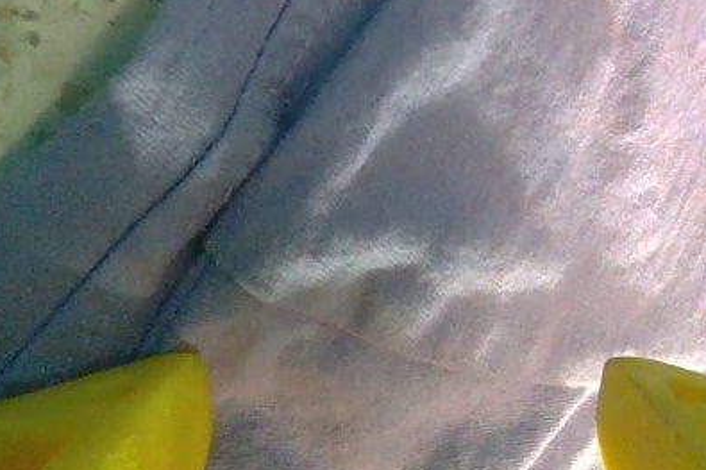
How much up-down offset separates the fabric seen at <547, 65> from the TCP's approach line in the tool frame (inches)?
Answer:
You need 1.1 in up.
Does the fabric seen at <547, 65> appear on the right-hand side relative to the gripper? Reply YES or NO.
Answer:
YES
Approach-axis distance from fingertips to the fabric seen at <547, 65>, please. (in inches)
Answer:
1.9 in in the pointing direction.
